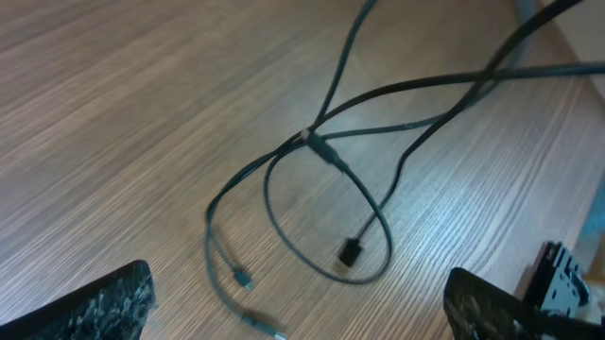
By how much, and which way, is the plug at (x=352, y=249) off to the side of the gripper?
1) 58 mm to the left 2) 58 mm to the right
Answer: 2)
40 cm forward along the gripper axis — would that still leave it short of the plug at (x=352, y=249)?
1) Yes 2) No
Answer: 2)
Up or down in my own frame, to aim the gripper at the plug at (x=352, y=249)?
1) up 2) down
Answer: 2)
